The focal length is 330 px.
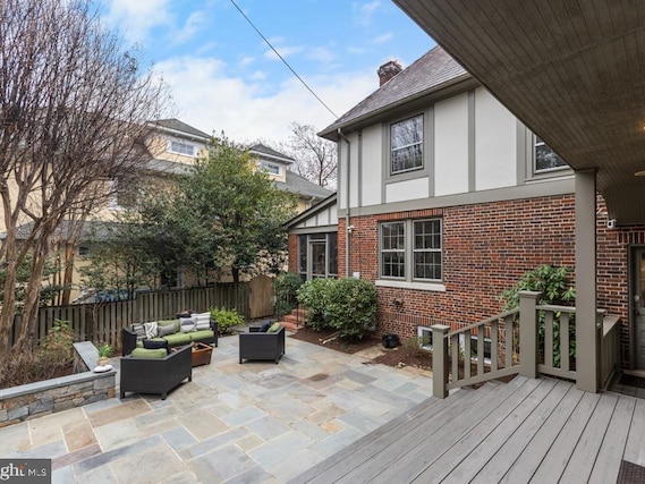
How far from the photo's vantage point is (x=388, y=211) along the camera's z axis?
313 inches

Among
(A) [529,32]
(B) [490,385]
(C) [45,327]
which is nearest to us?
(A) [529,32]

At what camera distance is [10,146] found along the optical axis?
470 cm

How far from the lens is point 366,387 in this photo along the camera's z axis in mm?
5342

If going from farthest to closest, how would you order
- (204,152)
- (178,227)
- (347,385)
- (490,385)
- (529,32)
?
(204,152)
(178,227)
(347,385)
(490,385)
(529,32)

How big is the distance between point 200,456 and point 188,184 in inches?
320

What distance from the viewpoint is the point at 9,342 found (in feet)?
19.6

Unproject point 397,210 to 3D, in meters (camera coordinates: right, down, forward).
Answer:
(1.77, -0.74, 7.77)

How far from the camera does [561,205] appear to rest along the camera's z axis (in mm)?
5424

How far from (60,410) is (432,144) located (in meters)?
7.78

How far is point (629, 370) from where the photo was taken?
487 centimetres

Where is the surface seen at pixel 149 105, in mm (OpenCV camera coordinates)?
(-3250, -2557, 6419)

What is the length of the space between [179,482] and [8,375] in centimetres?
368

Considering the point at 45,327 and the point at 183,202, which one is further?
the point at 183,202

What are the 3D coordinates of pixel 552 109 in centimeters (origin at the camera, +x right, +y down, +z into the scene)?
(153, -88, 216)

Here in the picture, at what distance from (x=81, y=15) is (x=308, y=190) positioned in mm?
13120

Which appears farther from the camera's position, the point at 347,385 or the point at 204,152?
the point at 204,152

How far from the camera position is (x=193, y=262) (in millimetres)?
9521

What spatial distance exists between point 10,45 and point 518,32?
234 inches

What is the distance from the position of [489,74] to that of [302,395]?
15.7 ft

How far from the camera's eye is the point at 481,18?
1.43 meters

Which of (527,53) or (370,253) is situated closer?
(527,53)

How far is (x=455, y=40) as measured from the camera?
5.14ft
